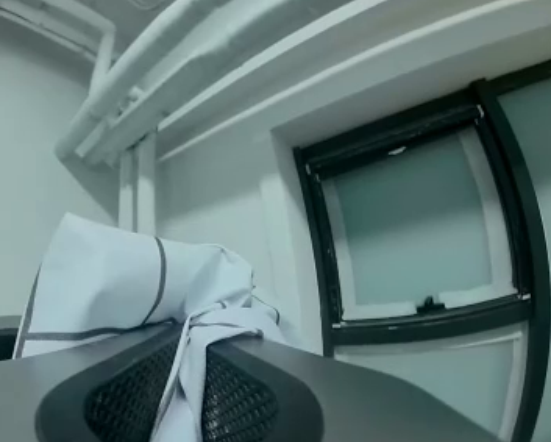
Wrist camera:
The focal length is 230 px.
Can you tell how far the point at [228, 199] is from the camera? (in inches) It's 40.9 inches away.
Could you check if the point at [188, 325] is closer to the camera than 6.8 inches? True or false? True.
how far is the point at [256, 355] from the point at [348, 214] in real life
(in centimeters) Roughly 114.5 centimeters in a straight line.
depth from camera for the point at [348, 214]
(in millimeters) Somewhere near 1168 millimeters.
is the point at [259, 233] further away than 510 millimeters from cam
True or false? True.
